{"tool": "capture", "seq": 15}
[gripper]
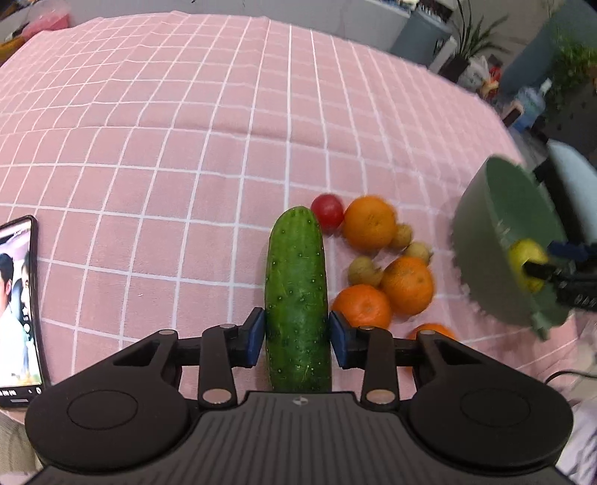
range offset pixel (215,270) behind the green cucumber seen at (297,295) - 0.054 metres.
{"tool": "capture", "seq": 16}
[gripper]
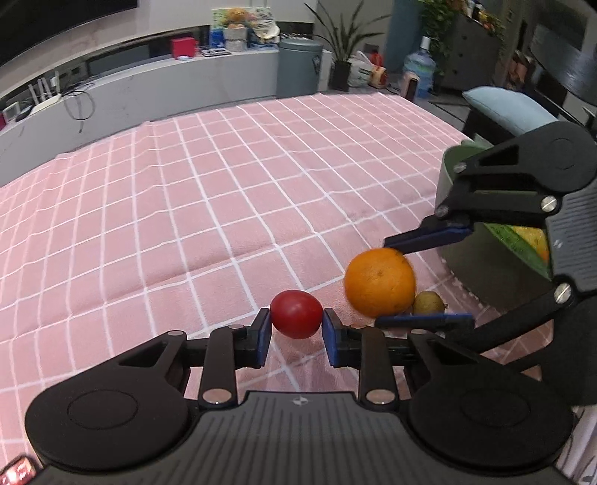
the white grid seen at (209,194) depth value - 0.272 metres.
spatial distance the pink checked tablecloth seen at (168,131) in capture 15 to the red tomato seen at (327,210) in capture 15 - 0.165 metres.
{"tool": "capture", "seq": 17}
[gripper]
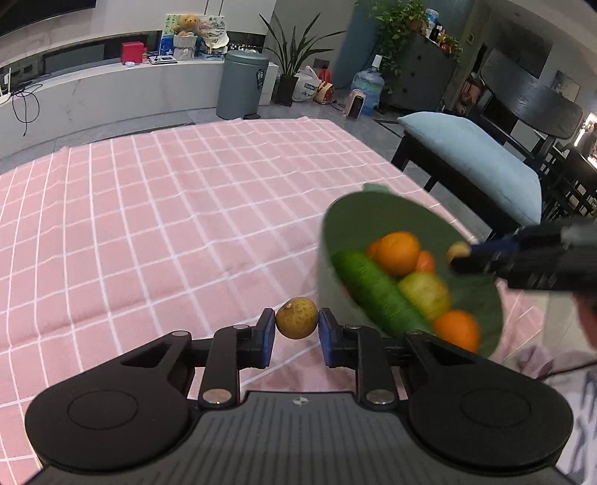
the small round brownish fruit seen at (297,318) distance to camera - 0.156 metres.
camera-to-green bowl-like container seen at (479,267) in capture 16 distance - 0.185 metres.
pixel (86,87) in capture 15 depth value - 0.218 metres.
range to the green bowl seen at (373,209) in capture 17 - 0.281 metres.
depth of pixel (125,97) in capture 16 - 1.064 metres.
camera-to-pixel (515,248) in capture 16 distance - 0.178 metres.
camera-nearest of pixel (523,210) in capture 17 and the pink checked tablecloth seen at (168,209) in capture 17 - The pink checked tablecloth seen at (168,209) in capture 17.
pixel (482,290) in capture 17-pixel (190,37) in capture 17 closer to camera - Pixel (482,290) in capture 17.
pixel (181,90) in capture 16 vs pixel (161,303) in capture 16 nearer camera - Pixel (161,303) in capture 16.
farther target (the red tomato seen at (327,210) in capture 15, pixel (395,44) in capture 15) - Pixel (395,44) in capture 15.
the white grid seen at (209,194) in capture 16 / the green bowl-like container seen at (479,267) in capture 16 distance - 0.259 metres.
